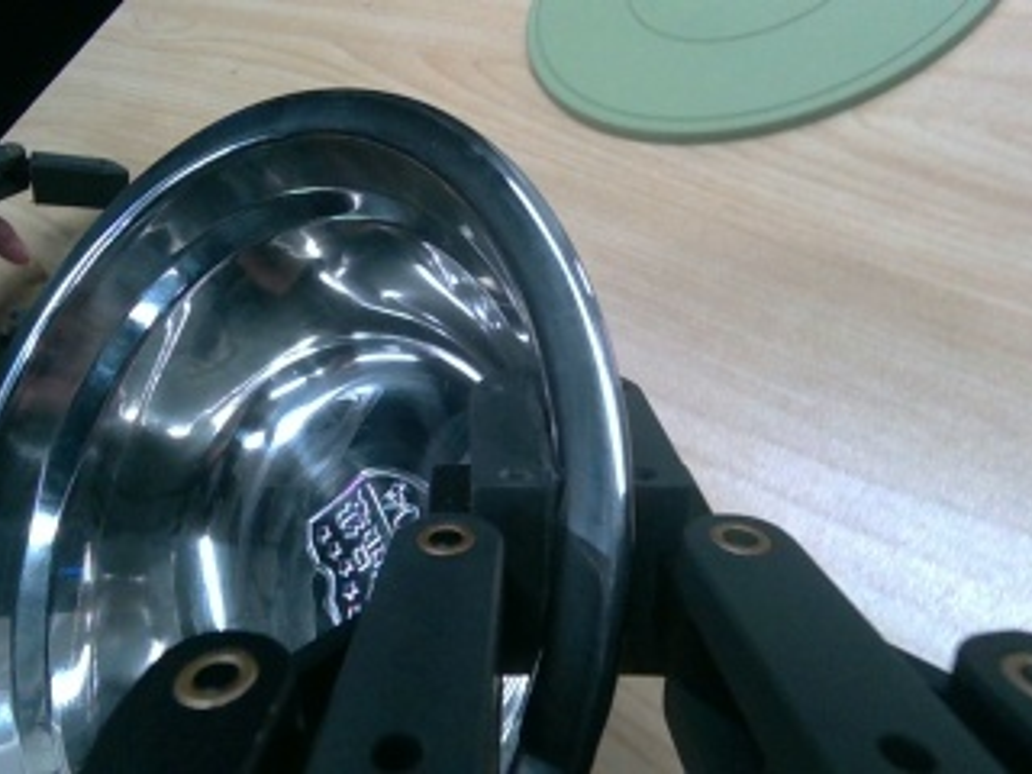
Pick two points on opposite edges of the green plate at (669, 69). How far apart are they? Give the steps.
Real size ≈ 12.3 cm
Edge pixels: (536, 69), (917, 69)
Size in pixels = 917 - 536 = 381 px
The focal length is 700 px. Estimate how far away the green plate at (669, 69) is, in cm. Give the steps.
Depth = focal length * real size / size in pixels = 700 * 12.3 / 381 = 22.6 cm
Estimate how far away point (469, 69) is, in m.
0.282
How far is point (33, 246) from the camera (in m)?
0.362
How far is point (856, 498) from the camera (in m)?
0.155
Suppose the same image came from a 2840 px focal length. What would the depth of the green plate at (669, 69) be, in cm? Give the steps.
Depth = focal length * real size / size in pixels = 2840 * 12.3 / 381 = 91.7 cm
